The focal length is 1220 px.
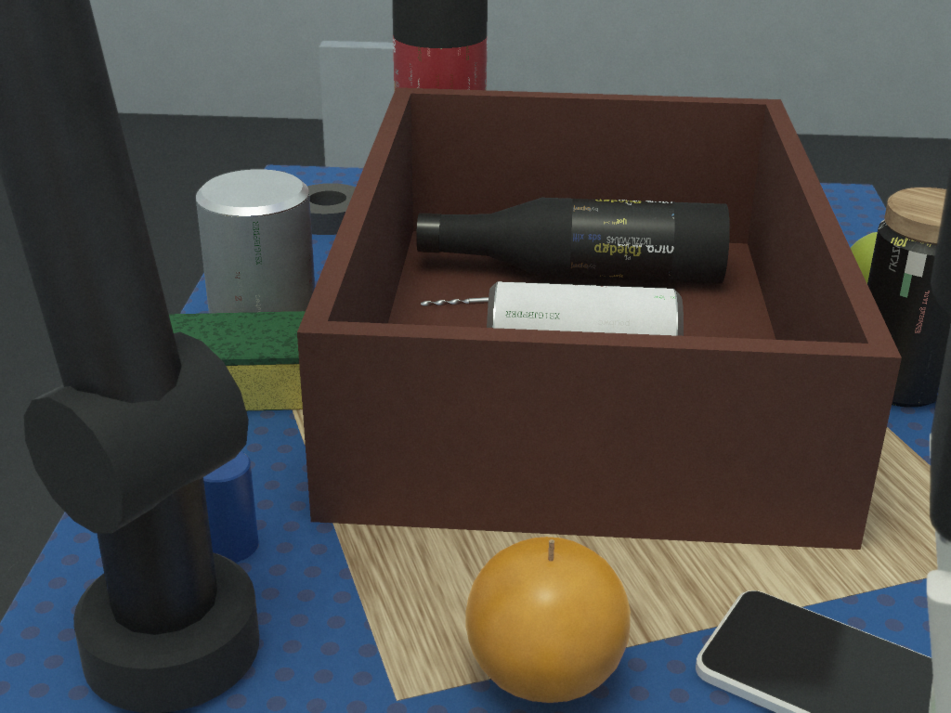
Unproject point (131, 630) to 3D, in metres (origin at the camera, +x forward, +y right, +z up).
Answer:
(0.548, -0.155, -0.124)

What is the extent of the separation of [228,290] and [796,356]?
38.3 centimetres

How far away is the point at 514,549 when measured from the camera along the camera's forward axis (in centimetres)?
55.4

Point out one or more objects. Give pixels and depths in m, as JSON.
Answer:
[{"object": "cylinder", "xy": [232, 509], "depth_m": 0.626}, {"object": "jar", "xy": [911, 291], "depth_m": 0.740}]

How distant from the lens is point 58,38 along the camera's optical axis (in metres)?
0.436

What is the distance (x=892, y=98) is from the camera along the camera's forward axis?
3936 millimetres

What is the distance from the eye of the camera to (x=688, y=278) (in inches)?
35.80

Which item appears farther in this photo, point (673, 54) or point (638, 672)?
point (673, 54)

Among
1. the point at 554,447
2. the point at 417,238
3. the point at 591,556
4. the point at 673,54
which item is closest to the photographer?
the point at 591,556

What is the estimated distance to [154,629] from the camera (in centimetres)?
54.5

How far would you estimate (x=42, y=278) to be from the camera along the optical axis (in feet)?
1.544

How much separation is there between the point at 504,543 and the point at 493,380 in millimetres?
98

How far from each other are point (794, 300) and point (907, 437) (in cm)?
11.3

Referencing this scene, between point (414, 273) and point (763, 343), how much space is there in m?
0.384

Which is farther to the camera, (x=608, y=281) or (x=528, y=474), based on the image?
(x=608, y=281)

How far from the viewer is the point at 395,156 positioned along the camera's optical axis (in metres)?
0.868

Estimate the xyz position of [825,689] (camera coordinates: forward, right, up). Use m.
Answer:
(0.557, 0.160, -0.153)

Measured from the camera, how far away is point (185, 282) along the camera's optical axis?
9.939 ft
